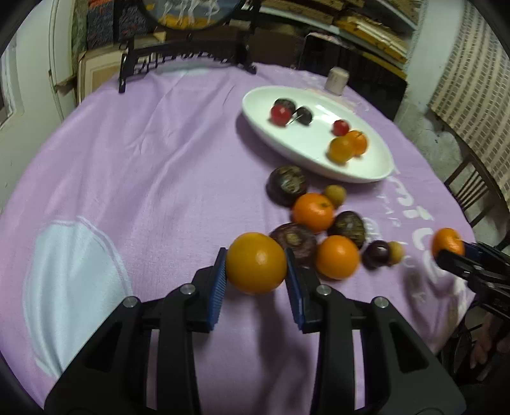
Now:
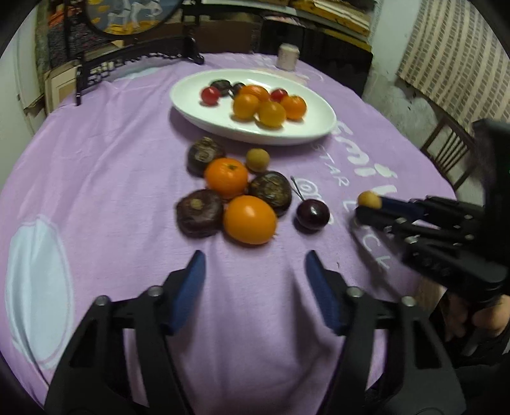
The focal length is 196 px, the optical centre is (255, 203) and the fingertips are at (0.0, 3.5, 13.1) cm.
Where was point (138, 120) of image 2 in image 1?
[204, 127]
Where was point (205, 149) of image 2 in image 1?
[292, 179]
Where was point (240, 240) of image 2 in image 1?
[327, 275]
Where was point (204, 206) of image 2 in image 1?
[302, 242]
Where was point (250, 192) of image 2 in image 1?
[334, 230]
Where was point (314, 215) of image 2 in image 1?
[380, 255]
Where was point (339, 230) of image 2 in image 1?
[393, 267]
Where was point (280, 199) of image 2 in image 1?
[359, 240]
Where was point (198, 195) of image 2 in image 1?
[292, 230]
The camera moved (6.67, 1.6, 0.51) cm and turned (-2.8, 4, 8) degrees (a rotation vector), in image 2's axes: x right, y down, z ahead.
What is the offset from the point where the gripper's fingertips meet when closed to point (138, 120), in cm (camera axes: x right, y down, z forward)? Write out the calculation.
Same point in image 1: (204, 127)
Lens distortion: too large to triangulate
Depth ≈ 22.3 cm
Right of the camera ≈ -16.4 cm
Down from the camera ≈ -11.6 cm
Offset = (right, down, depth) - fingertips = (-16.4, -11.6, 22.3) - (0.0, 3.5, 13.1) = (-16.4, -15.1, 9.2) cm
If I closed now, would that point be between the fingertips? no
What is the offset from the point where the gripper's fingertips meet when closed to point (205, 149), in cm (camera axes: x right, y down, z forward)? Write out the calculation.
Same point in image 1: (292, 179)
Lens distortion: small
Without the rotation = (292, 179) rotated by (2.8, -4, -8) degrees = (274, 166)
Disparity in x = 274 - 205 = 69 px
Pixels from centre = 274 - 255 = 19 px
Depth = (focal length × move right - pixels from centre × move ahead) / disparity = (196 × 6.67 - 19 × 0.51) / 69 = (1307.32 - 9.69) / 69 = 1297.63 / 69 = 18.8 cm
Right of the camera ≈ -5.0 cm
Down from the camera ≈ -5.4 cm
Offset = (right, down, depth) - fingertips = (-5.0, -5.4, 18.8) - (0.0, 3.5, 13.1) = (-5.0, -8.9, 5.7) cm
If I closed now, would that point be between the fingertips? no
